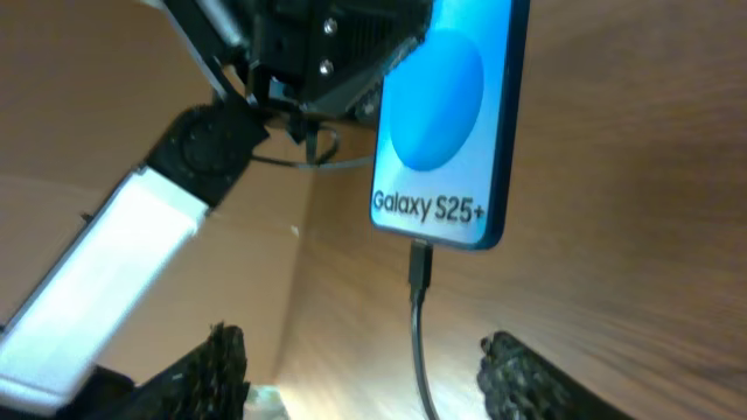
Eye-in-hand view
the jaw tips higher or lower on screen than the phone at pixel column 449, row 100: lower
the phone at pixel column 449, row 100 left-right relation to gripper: right
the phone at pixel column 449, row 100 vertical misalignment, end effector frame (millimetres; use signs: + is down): -48
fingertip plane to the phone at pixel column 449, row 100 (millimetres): 81
